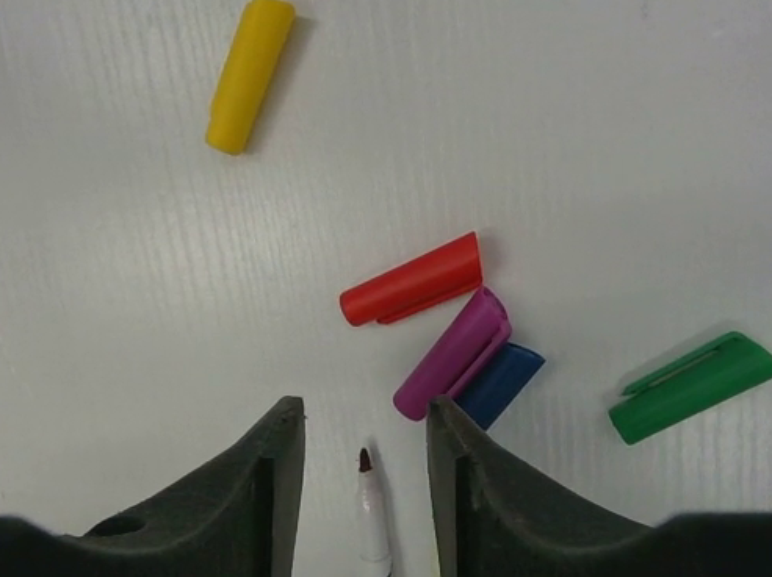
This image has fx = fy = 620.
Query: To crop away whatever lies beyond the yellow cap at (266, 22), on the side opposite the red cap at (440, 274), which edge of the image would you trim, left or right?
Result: left
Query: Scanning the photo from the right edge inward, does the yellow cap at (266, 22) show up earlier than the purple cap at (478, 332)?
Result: no
